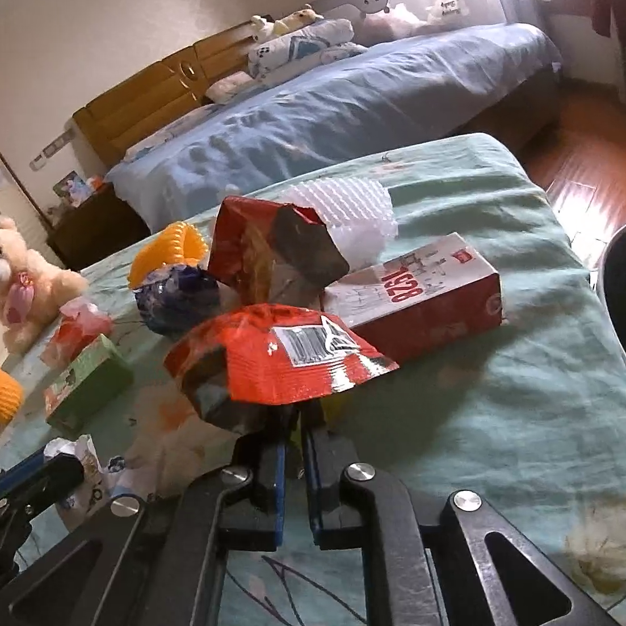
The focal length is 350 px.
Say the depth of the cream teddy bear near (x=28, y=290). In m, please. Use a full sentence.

The distance between the lens and the cream teddy bear near (x=28, y=290) is 0.440 m.

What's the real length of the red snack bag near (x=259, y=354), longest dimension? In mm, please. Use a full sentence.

The object referred to as the red snack bag near (x=259, y=354) is roughly 56 mm long.

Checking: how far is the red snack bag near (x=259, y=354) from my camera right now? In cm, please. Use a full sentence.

The red snack bag near (x=259, y=354) sits 9.7 cm from the camera.

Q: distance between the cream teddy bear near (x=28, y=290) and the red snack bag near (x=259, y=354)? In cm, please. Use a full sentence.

The actual distance between the cream teddy bear near (x=28, y=290) and the red snack bag near (x=259, y=354) is close to 52.0 cm.

